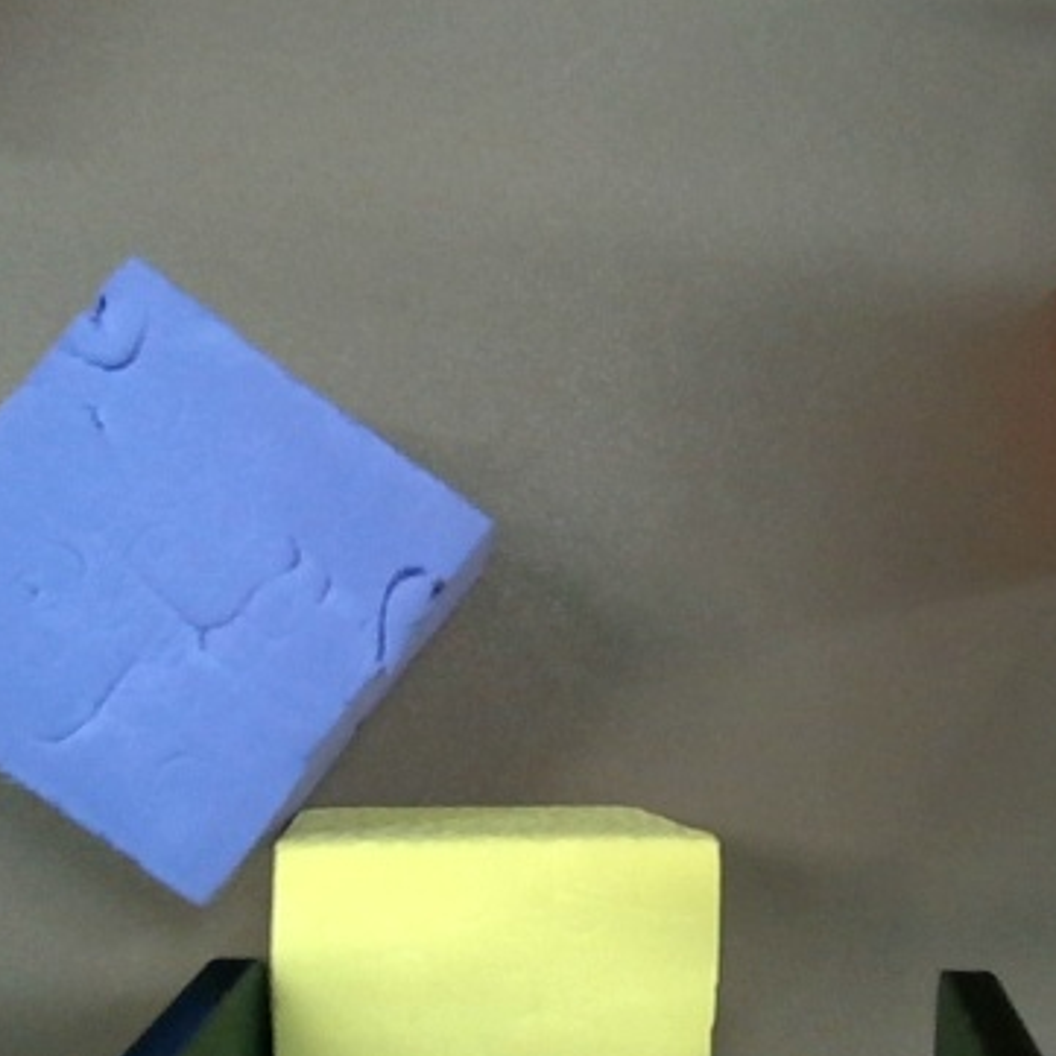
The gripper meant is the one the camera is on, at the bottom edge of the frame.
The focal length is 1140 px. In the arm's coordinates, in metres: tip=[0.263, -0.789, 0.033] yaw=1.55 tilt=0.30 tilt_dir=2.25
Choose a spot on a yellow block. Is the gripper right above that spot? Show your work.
Yellow block: at (495, 978)
Going straight down, the gripper lands at: (604, 1027)
Offset right in the image ≈ -0.016 m
Offset up in the image ≈ 0.011 m
Image right, in the arm's axes = (cos(yaw), sin(yaw)) = (cos(1.55), sin(1.55)) = (0.021, 1.000)
Image up, in the arm's axes = (-sin(yaw), cos(yaw)) = (-1.000, 0.021)
Move = offset right × image right + offset up × image up = -0.016 × (0.021, 1.000) + 0.011 × (-1.000, 0.021) = (-0.011, -0.016) m
Target = tip + move = (0.263, -0.789) + (-0.011, -0.016) = (0.252, -0.805) m
Distance to move = √((-0.011)² + (-0.016)²) = 0.019 m
Lined up (within 0.02 m)? 0.019 < 0.02, so yes
